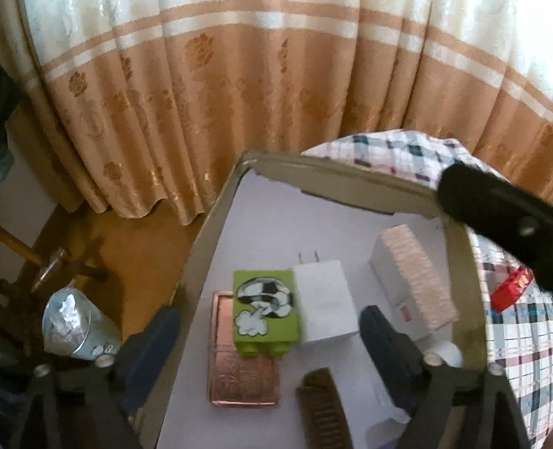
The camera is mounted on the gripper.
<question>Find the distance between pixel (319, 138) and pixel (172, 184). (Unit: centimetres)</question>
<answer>It comes to 47.0 cm.</answer>
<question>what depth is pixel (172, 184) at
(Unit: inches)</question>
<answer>Looks like 29.0 in.</answer>
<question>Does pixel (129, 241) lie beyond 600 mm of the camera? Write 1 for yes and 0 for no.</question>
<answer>1</answer>
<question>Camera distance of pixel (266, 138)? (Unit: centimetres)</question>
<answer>About 55.1 cm from the camera.</answer>
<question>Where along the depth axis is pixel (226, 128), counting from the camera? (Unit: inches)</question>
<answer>The depth is 24.7 in.</answer>
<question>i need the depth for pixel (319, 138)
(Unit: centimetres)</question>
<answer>Roughly 55.8 cm from the viewpoint.</answer>
